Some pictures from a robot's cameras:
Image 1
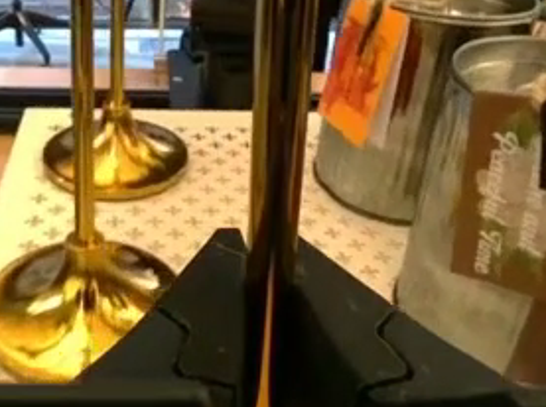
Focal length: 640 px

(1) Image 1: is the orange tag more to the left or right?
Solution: Right
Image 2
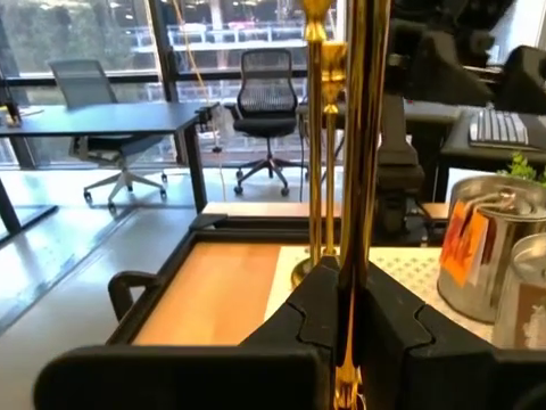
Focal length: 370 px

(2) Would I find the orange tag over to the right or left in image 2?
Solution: Right
